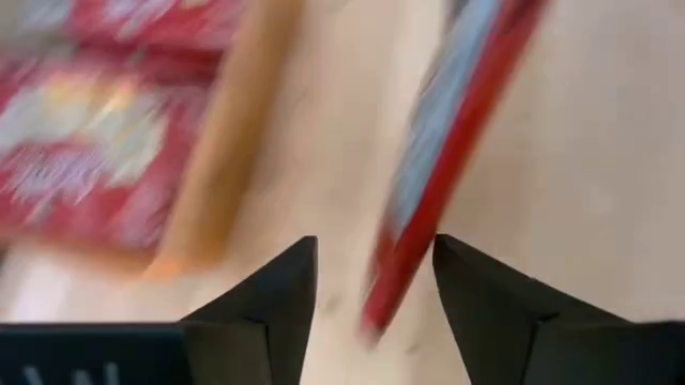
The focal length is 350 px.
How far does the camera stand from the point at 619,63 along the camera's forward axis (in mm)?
209

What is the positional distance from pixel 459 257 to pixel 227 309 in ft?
0.183

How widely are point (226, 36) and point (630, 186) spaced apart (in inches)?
9.72

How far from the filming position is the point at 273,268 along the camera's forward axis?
82mm

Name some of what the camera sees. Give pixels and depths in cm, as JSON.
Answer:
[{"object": "bin", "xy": [219, 160], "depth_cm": 19.5}]

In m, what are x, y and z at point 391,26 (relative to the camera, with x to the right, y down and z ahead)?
(0.032, -0.120, 0.244)

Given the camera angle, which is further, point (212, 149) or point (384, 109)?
point (384, 109)

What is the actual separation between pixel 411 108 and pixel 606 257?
0.455 ft

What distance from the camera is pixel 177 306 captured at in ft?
0.716

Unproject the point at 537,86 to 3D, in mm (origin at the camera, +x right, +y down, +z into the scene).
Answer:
(120, -69, 215)

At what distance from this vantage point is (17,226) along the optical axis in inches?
7.24

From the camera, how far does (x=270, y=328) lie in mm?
62

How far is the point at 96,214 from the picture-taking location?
185 mm

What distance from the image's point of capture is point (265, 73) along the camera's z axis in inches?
8.92

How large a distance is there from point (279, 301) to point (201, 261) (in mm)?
150

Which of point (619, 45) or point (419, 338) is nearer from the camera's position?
point (419, 338)

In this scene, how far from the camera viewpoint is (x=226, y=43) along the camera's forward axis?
0.204 meters

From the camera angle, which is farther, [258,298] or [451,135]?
[451,135]
